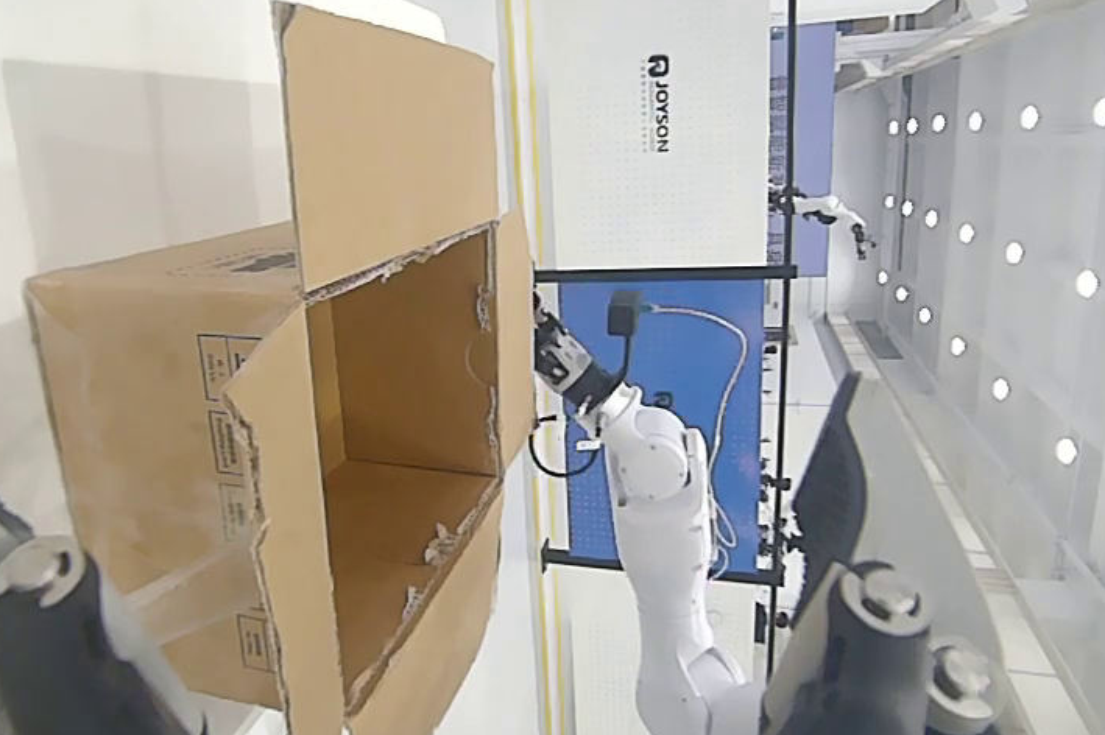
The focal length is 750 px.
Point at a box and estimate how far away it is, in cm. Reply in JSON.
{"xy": [287, 418], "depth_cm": 32.3}
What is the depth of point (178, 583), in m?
0.389
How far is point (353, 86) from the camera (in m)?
0.334
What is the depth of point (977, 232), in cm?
669.8
